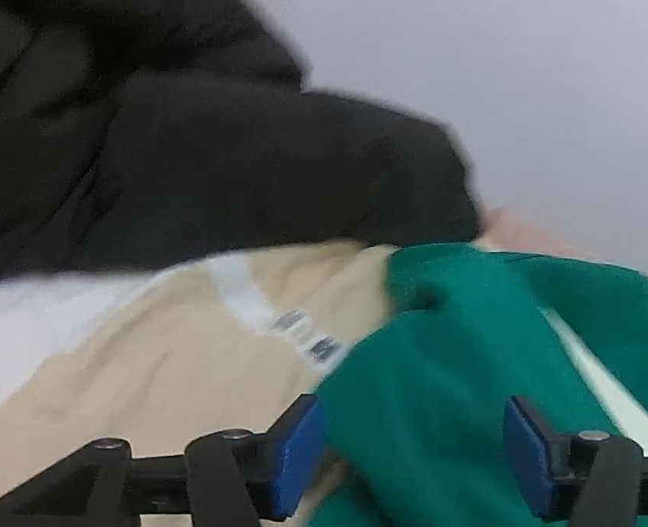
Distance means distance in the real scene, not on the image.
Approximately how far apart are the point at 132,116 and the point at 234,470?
31.6 cm

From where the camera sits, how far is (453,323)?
0.280m

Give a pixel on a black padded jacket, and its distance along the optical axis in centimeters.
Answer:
[69,121], 34.3 centimeters

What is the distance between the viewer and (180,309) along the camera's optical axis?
0.330 meters

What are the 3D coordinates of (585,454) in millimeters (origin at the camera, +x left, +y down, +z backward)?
(-49, 37, -97)

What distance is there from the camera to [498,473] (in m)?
0.227

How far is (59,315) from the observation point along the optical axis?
28.6cm

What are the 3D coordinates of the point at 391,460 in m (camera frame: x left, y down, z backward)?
(-0.026, 0.081, -0.228)

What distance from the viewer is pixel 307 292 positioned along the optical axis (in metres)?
0.386

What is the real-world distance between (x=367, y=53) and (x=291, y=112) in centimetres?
126.4

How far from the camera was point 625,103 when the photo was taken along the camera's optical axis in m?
1.316

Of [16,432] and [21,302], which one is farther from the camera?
[21,302]

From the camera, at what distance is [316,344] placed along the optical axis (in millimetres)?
340

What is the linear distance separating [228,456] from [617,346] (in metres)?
0.397

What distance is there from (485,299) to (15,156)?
0.291 metres

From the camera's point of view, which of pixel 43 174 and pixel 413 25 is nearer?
pixel 43 174

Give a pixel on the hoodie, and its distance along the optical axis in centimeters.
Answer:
(494, 329), 28.5 centimeters

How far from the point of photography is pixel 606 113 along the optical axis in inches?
53.06
